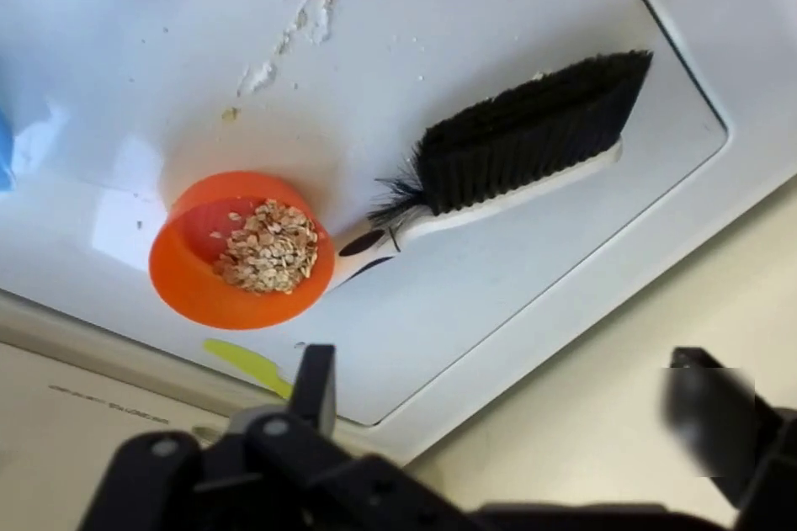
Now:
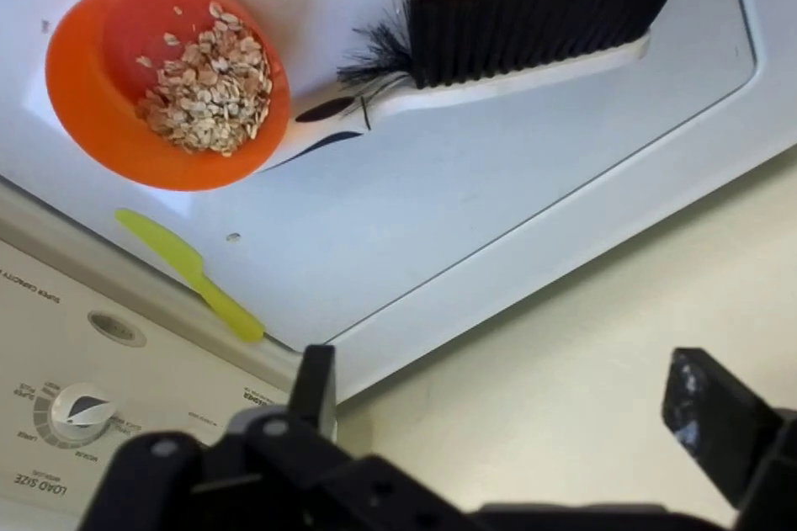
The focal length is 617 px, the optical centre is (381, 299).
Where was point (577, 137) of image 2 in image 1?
[580, 217]
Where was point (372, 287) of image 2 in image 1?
[422, 363]
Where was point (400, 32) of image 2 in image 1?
[412, 179]
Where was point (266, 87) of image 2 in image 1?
[313, 239]
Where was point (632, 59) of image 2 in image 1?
[609, 163]
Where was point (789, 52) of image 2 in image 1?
[755, 117]
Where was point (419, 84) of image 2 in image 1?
[435, 212]
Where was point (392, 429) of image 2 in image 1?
[459, 478]
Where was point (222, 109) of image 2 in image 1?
[280, 260]
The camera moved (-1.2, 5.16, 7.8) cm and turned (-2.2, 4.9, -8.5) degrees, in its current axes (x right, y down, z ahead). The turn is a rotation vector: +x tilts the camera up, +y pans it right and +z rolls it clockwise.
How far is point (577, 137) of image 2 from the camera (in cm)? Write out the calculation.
Same point in image 1: (580, 217)
Lens distortion: small
With the camera's turn undone = (580, 217) rotated by (2.2, -4.9, 8.5) degrees = (536, 221)
Parallax in y = 221 - 137 = 84 px
Pixels from centre = 221 - 299 = -78 px
Depth = (focal length * move down - pixels from centre * move ahead) / parallax = (617 * 5.16 - (-78) * 7.8) / 84 = (3183.72 - (-608.4)) / 84 = 3792.12 / 84 = 45.1 cm
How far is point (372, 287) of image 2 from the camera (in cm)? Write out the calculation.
Same point in image 1: (422, 363)
Lens distortion: small
With the camera's turn undone = (422, 363) rotated by (2.2, -4.9, 8.5) degrees = (361, 341)
Parallax in y = 341 - 287 = 54 px
Pixels from centre = 341 - 299 = 42 px
Depth = (focal length * move down - pixels from centre * move ahead) / parallax = (617 * 5.16 - 42 * 7.8) / 54 = (3183.72 - 327.6) / 54 = 2856.12 / 54 = 52.9 cm
